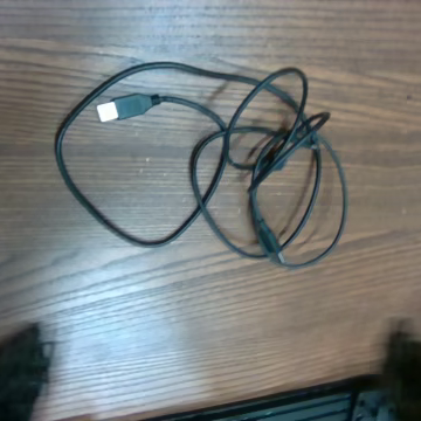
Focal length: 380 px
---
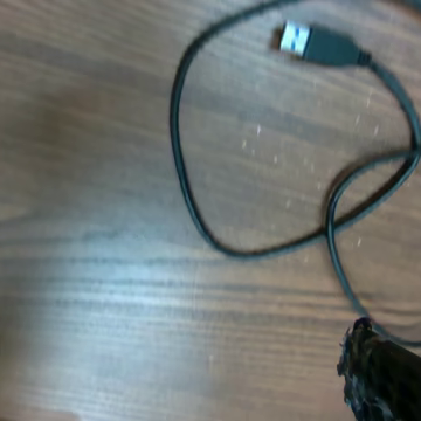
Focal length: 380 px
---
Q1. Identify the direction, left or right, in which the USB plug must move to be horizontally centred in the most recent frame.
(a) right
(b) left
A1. b

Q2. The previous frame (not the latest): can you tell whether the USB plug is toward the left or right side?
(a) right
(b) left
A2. b

